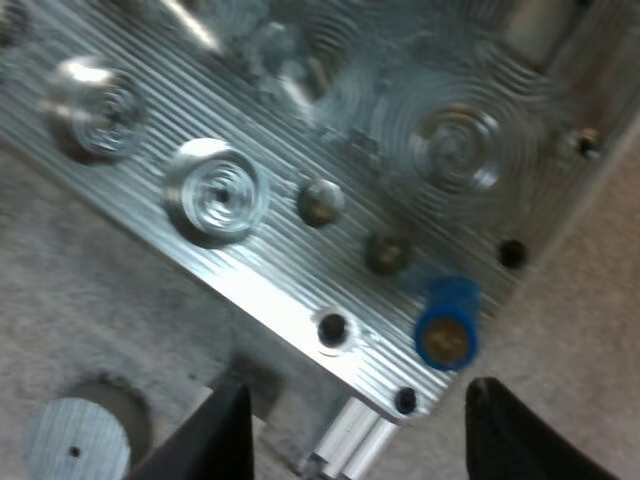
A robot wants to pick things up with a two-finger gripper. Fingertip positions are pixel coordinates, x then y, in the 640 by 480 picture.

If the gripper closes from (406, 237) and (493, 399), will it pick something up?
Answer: Yes

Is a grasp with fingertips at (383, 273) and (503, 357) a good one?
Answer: Yes

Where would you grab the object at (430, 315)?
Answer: [[410, 272], [485, 358]]

